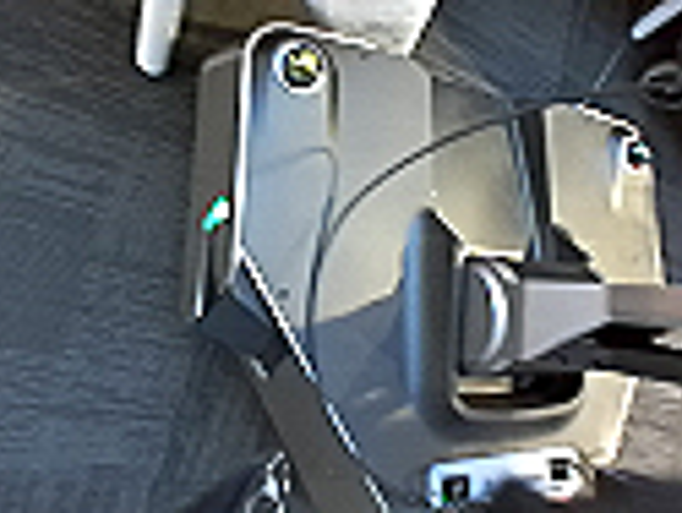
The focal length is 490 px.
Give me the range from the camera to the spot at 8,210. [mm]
Seen from the camera, the spot at 8,210 lies at a depth of 613 mm.

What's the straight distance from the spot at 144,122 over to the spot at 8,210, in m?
The spot at 144,122 and the spot at 8,210 sit about 0.204 m from each other.

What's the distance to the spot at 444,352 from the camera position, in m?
The spot at 444,352 lies at roughly 0.498 m from the camera.

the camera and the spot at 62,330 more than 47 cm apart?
Yes.

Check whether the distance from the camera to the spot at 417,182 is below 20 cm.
No.

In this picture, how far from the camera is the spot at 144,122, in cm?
The spot at 144,122 appears at a camera distance of 68.0 cm.

